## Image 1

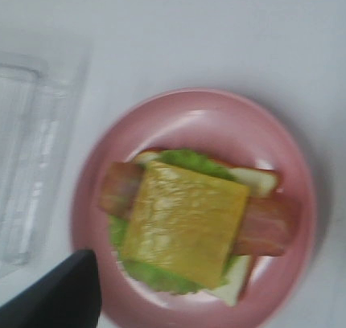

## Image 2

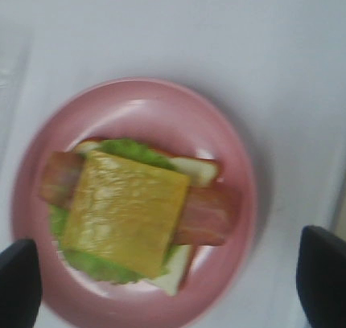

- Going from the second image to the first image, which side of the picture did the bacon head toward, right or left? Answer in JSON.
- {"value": "right"}
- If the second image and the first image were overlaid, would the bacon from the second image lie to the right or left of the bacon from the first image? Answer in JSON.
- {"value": "left"}
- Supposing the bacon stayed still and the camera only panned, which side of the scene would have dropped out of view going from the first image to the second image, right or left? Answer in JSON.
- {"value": "left"}
